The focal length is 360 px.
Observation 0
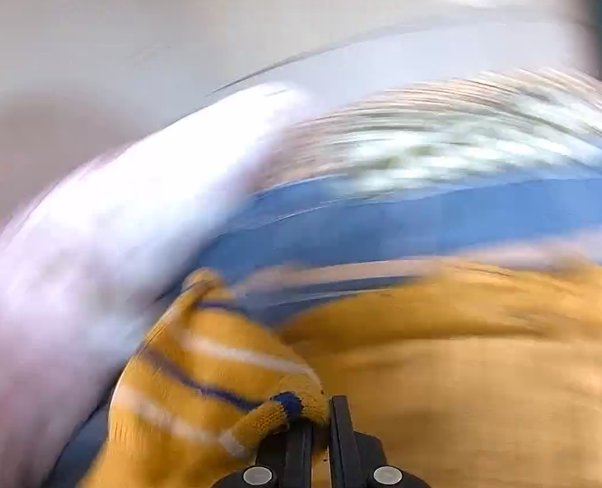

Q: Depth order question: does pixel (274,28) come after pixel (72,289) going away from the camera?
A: Yes
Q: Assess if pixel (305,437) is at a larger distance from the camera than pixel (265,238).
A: No
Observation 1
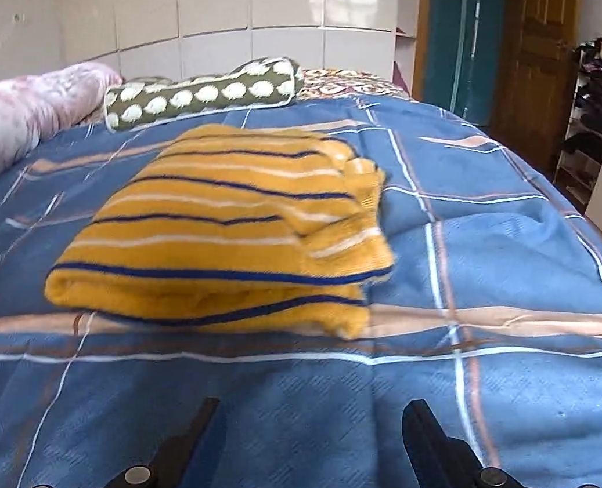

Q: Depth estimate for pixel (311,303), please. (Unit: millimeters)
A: 178 millimeters
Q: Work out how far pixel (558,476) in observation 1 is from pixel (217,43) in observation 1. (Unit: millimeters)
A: 2372 millimeters
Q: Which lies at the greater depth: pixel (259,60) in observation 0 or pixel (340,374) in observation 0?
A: Pixel (259,60) in observation 0
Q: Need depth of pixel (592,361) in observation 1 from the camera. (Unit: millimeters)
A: 140 millimeters
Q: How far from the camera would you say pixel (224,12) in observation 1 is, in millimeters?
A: 1821 millimeters
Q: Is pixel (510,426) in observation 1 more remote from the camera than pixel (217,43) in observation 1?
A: No
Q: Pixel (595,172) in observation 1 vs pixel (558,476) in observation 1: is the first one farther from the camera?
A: Yes
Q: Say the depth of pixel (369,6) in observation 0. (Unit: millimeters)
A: 1604 millimeters
